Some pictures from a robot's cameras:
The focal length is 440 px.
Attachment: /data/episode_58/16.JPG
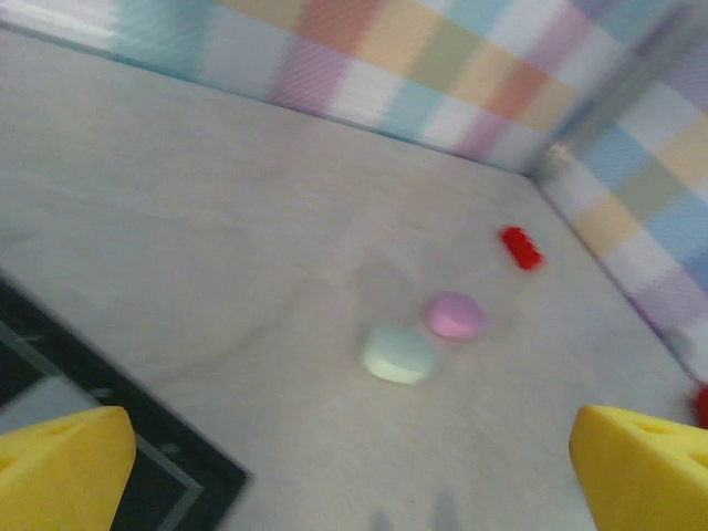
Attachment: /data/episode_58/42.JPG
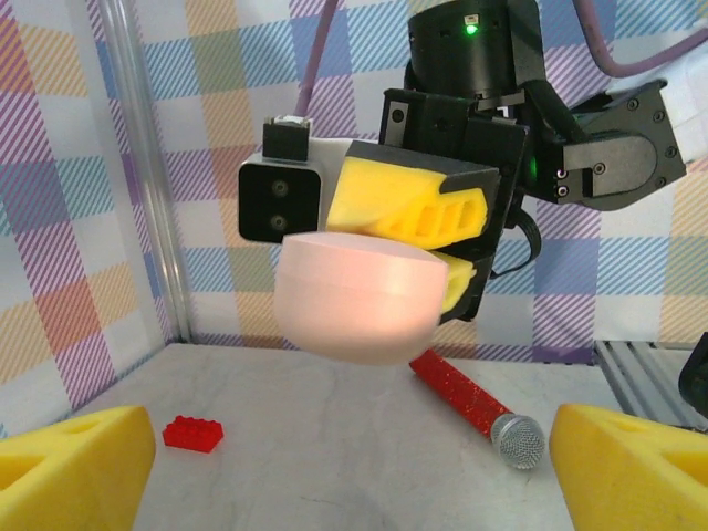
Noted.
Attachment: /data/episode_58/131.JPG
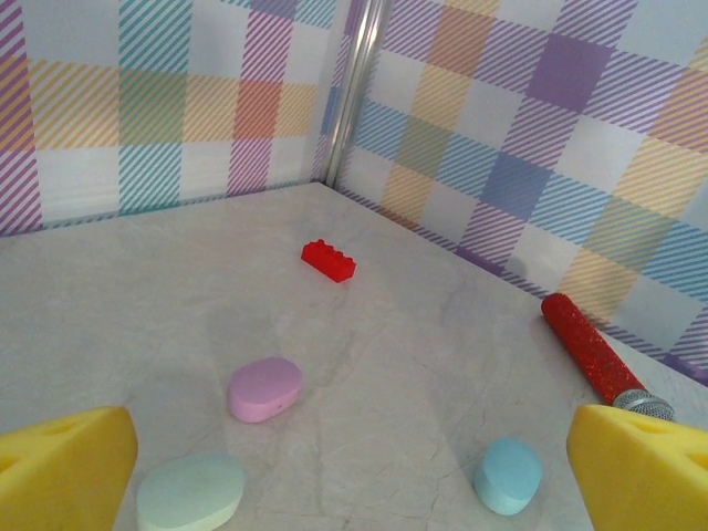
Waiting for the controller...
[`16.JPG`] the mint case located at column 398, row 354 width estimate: 6.0 centimeters
